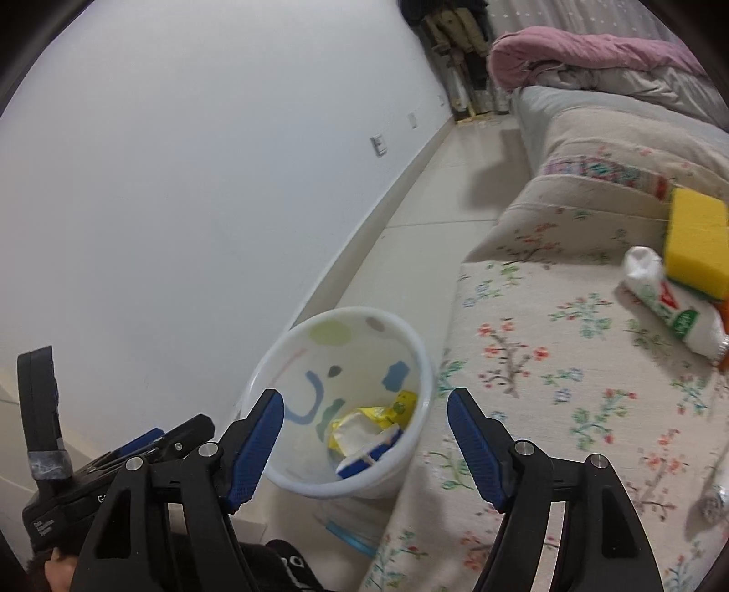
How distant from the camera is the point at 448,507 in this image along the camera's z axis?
0.13 metres

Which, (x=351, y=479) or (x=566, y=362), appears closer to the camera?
(x=566, y=362)

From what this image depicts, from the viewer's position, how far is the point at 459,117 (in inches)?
77.17

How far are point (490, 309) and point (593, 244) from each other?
118mm

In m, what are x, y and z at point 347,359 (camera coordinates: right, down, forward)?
(-0.022, 0.047, 0.342)

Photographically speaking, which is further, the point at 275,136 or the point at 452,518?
the point at 275,136

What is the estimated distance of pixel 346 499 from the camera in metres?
0.33

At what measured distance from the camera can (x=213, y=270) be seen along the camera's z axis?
0.51 m

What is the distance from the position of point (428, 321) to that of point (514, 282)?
444 millimetres

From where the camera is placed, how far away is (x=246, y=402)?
255 mm

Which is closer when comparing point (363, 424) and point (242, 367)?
point (363, 424)

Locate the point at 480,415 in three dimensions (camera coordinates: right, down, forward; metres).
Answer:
(0.041, 0.034, 0.090)

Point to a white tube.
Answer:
(670, 305)

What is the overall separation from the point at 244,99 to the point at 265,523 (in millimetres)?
969

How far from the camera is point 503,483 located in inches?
2.43

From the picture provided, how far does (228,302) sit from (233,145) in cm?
36.3

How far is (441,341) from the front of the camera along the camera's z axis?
600 millimetres

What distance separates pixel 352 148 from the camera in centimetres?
85.1

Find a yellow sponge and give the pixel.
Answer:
(694, 237)

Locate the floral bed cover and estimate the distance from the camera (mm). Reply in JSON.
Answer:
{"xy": [569, 387], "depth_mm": 140}
